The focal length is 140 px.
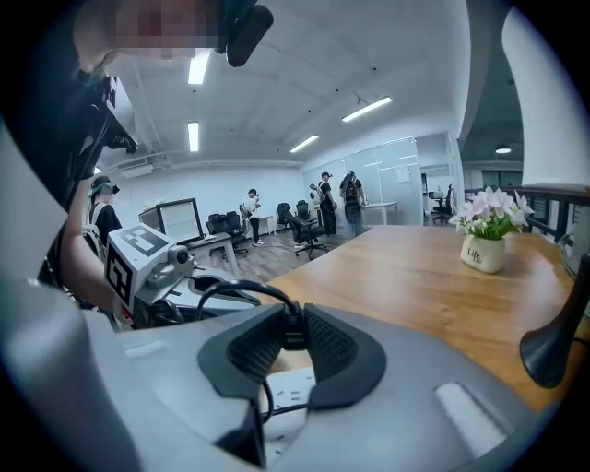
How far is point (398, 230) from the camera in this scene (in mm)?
637

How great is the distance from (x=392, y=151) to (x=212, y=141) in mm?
5258

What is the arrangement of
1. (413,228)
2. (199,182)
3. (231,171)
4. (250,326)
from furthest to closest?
1. (231,171)
2. (199,182)
3. (413,228)
4. (250,326)

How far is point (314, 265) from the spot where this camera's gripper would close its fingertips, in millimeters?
334

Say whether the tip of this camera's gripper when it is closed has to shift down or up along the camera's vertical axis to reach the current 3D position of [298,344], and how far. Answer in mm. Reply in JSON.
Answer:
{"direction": "down", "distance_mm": 31}

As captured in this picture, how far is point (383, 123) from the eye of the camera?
2682mm

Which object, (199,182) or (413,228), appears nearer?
(413,228)

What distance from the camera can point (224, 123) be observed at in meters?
3.044

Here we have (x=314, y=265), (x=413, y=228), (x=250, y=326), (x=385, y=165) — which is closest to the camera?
(x=250, y=326)

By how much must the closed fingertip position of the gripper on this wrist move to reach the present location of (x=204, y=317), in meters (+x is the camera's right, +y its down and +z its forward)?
(-0.085, 0.029, 0.009)

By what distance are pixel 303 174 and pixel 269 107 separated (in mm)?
2966

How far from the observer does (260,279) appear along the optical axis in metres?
2.010

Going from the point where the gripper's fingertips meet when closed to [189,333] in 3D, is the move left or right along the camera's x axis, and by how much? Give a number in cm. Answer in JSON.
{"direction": "left", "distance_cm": 4.4}

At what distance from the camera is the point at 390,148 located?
9.296 feet

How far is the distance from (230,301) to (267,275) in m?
2.090

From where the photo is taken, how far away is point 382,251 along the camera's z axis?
436mm

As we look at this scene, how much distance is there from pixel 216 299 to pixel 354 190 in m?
2.809

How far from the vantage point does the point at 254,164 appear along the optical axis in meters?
4.651

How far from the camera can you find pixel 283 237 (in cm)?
443.5

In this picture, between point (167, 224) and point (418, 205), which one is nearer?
point (167, 224)

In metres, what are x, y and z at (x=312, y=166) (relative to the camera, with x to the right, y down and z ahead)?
(0.644, -2.715, 5.037)

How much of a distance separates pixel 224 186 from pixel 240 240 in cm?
190.9

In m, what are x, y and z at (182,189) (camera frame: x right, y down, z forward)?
(-3.380, -1.411, 3.382)

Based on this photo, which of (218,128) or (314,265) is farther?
(218,128)

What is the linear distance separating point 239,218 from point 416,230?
4249 millimetres

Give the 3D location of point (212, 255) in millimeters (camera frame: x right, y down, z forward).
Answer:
(-2404, 557, 3692)

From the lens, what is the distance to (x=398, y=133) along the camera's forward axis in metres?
2.511
